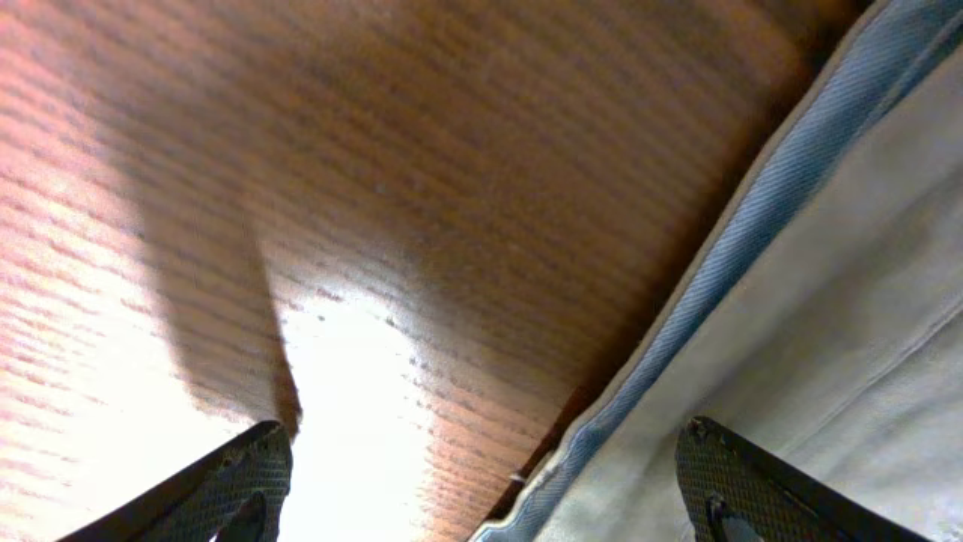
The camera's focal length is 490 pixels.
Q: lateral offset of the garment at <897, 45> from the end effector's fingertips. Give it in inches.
Right 2.9 in.
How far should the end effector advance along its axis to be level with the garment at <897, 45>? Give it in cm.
2.5 cm.
